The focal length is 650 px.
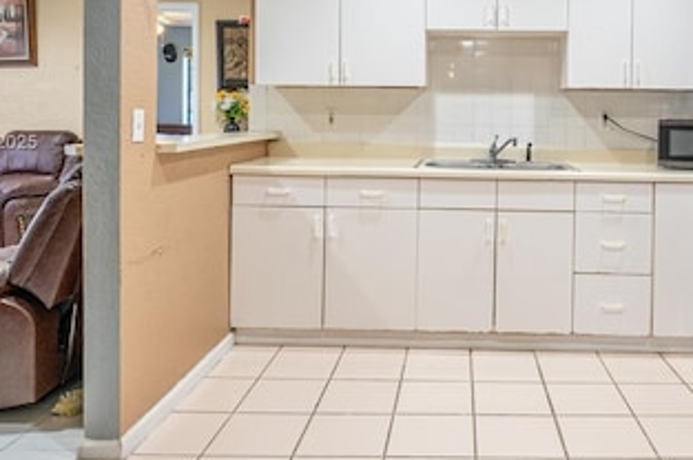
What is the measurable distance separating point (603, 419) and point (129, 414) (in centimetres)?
179

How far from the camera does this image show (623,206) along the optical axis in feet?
10.3

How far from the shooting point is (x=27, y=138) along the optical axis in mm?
6275

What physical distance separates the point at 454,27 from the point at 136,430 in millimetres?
2447

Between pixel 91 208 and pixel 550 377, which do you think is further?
pixel 550 377

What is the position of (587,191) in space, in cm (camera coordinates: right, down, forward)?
(123, -19, 316)

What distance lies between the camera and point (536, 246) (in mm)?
3271

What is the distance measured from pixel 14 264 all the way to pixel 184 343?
0.73 m

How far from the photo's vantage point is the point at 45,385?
9.61 ft

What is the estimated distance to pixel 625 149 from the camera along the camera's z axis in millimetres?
3680

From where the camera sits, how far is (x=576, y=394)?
112 inches

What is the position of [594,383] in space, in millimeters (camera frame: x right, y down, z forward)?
(1143, 701, 2947)

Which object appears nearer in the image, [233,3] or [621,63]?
[621,63]

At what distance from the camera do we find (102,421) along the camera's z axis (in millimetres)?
2553

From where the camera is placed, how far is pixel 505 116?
3818mm

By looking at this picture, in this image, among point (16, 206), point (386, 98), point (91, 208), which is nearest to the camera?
point (91, 208)

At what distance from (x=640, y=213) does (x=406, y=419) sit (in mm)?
1539

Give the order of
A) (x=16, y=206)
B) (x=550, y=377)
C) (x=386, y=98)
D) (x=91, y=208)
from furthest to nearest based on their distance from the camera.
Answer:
(x=16, y=206) > (x=386, y=98) > (x=550, y=377) > (x=91, y=208)

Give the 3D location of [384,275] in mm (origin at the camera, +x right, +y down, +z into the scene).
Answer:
(213, 223, 3443)

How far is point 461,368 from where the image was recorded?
321 centimetres

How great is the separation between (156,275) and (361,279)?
3.59ft

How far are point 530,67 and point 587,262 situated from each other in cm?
126

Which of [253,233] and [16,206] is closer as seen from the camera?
[253,233]
